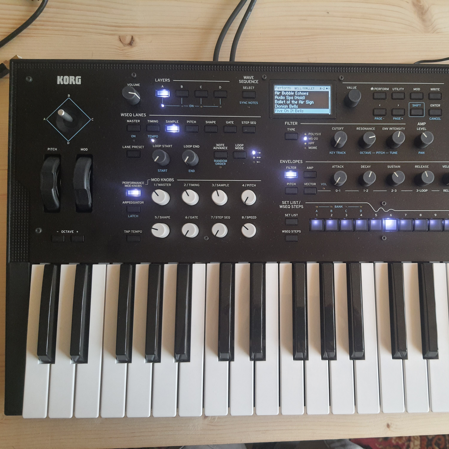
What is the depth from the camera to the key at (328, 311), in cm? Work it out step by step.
Edge pixels: (326, 263), (328, 360)
True size parallel to the image plane ≈ 9.3 cm
Apparent size = √((328 - 326)² + (360 - 263)²) = 97 px
Focal length ≈ 450 px
Depth = focal length · true size / apparent size = 450 · 9.3 / 97 = 43.1 cm
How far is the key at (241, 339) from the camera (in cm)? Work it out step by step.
Edge pixels: (241, 263), (241, 415)
True size parallel to the image plane ≈ 14.7 cm
Apparent size = 415 - 263 = 152 px
Depth = focal length · true size / apparent size = 450 · 14.7 / 152 = 43.5 cm
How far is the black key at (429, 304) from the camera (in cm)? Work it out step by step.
Edge pixels: (425, 262), (430, 359)
True size parallel to the image plane ≈ 9.3 cm
Apparent size = √((430 - 425)² + (359 - 262)²) = 97 px
Depth = focal length · true size / apparent size = 450 · 9.3 / 97 = 43.1 cm
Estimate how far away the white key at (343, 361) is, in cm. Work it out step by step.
Edge pixels: (337, 263), (343, 414)
True size parallel to the image plane ≈ 14.7 cm
Apparent size = √((343 - 337)² + (414 - 263)²) = 151 px
Depth = focal length · true size / apparent size = 450 · 14.7 / 151 = 43.8 cm
